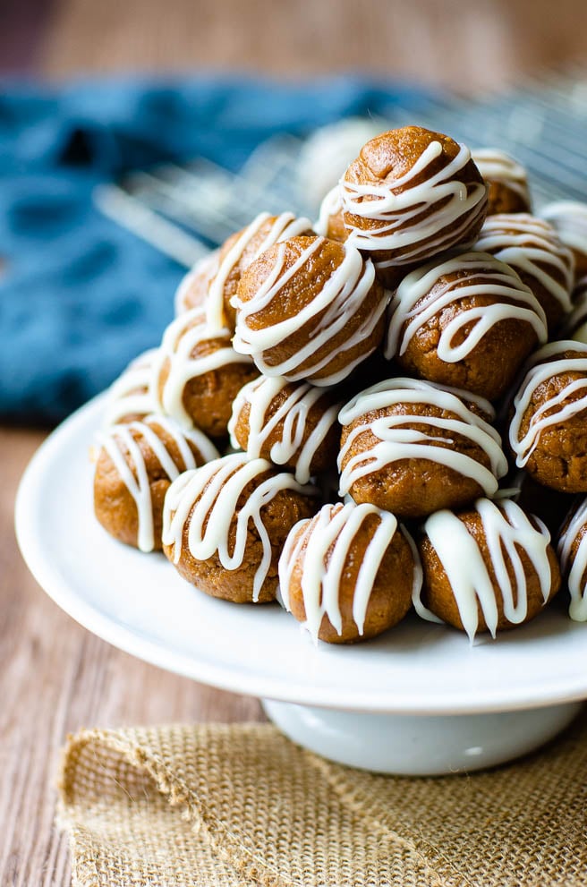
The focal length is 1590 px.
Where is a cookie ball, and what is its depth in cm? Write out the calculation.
Position in the image: (417, 448)
Edges: (342, 436), (506, 466)
Size in the image = √((506 - 342)² + (466 - 436)²) = 167 px
True size ≈ 3.7 cm
Depth = focal length · true size / size in the image = 1590 · 3.7 / 167 = 35.2 cm
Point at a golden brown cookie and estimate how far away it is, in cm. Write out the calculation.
Position in the image: (347, 573)
Edges: (299, 621), (395, 521)
Size in the image = √((395 - 299)² + (621 - 521)²) = 139 px
True size ≈ 3.0 cm
Depth = focal length · true size / size in the image = 1590 · 3.0 / 139 = 34.3 cm
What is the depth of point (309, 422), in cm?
36.2
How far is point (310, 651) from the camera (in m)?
0.351
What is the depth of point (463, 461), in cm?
34.7
